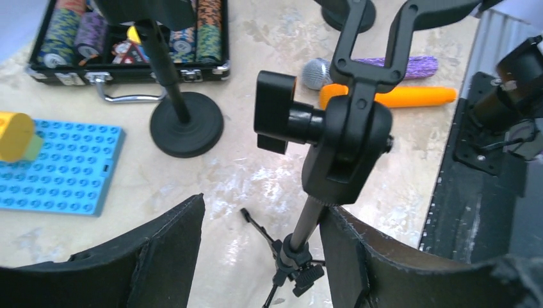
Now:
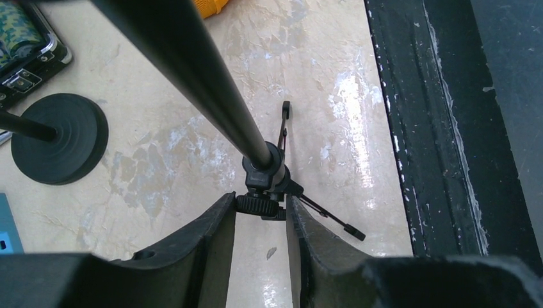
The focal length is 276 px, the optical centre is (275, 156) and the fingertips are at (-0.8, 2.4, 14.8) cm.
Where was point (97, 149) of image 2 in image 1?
[205, 147]
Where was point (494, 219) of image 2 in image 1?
out of view
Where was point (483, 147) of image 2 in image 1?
out of view
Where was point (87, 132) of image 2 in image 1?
[207, 132]
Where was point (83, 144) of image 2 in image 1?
[200, 138]
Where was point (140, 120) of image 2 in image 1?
[245, 146]
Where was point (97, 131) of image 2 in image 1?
[214, 136]
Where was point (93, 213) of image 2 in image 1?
[174, 187]
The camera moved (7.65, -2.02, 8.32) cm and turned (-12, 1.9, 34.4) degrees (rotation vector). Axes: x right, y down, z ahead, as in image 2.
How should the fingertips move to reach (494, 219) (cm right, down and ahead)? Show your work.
Same point in image 1: out of view, so can't triangulate
Depth ≈ 26.4 cm
Right of the camera ≈ 21.2 cm
Down from the camera ≈ 6.1 cm
Offset = (right, down, depth) - fingertips = (21.2, 6.1, 26.4) - (-0.8, 2.4, 14.8) = (22.0, 3.7, 11.6) cm
Would the fingertips close on that exact spot? no
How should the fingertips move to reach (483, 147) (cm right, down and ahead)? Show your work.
Same point in image 1: out of view, so can't triangulate
Depth ≈ 27.8 cm
Right of the camera ≈ 21.2 cm
Down from the camera ≈ -0.9 cm
Offset = (right, down, depth) - fingertips = (21.2, -0.9, 27.8) - (-0.8, 2.4, 14.8) = (22.0, -3.3, 13.0) cm
Would the fingertips close on that exact spot? no
